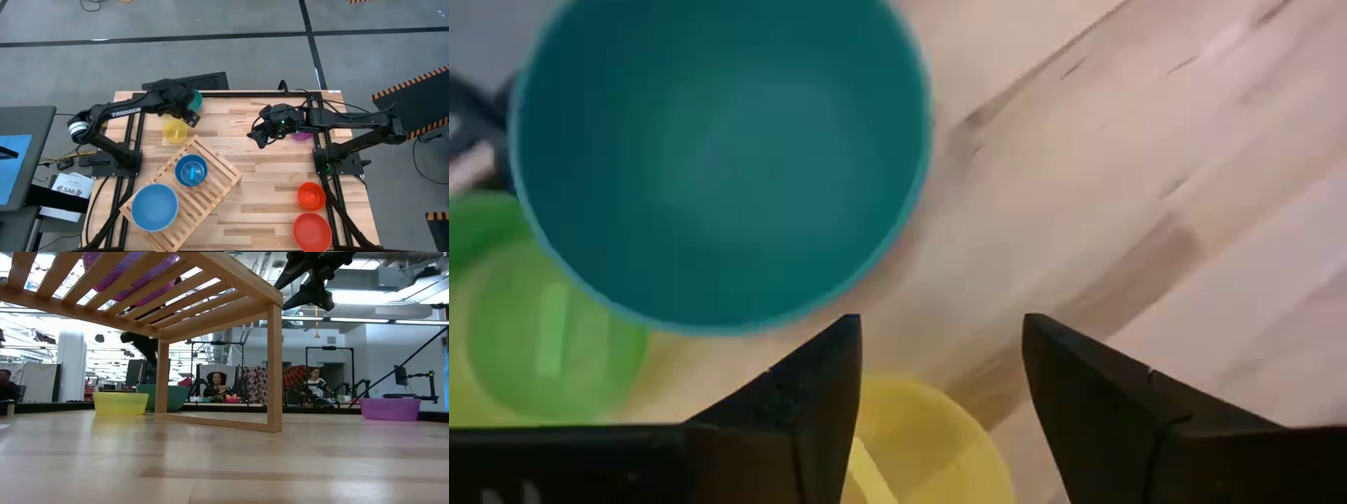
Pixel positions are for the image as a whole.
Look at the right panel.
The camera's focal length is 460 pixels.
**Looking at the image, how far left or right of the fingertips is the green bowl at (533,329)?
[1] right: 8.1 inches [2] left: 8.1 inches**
[2]

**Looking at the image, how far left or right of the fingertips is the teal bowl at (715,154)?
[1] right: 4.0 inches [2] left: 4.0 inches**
[2]

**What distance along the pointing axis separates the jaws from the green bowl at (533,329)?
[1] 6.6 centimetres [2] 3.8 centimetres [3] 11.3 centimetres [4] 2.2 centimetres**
[3]

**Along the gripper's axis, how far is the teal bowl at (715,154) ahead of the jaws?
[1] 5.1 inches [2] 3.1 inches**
[1]

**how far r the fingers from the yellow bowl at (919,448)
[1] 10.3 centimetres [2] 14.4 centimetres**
[2]

